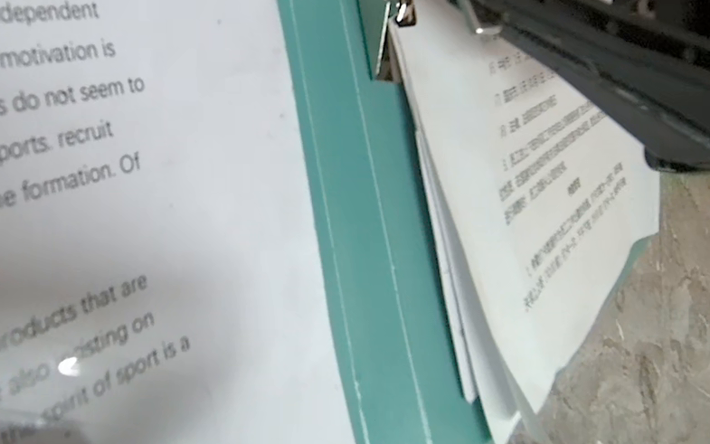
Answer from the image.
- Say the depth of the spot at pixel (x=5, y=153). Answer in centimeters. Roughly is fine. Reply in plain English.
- In this image, the depth of the spot at pixel (x=5, y=153) is roughly 8 centimeters.
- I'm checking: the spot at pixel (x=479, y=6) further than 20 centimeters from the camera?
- no
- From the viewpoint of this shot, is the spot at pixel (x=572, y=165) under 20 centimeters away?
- no
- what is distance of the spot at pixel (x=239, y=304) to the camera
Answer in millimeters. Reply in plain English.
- The spot at pixel (x=239, y=304) is at a depth of 120 millimeters.
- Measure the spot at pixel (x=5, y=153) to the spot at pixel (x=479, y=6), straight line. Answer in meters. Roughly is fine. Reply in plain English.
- A straight line from the spot at pixel (x=5, y=153) to the spot at pixel (x=479, y=6) would be 0.10 meters long.
